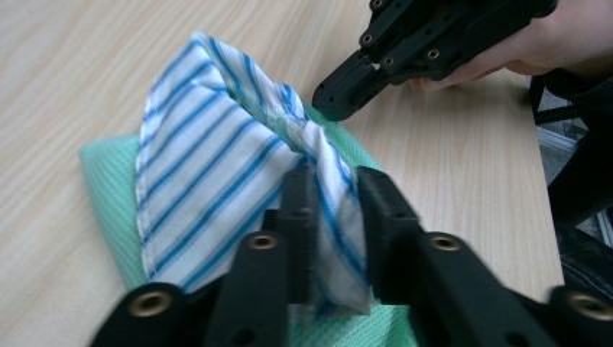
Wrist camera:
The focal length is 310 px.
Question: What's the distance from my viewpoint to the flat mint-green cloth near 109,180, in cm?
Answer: Around 15.7 centimetres.

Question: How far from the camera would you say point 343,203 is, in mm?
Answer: Around 96 millimetres.

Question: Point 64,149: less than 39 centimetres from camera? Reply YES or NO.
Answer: YES.

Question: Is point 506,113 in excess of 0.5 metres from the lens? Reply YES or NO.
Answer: NO.

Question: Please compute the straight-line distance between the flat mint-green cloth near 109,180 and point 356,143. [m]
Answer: Around 0.142 metres.

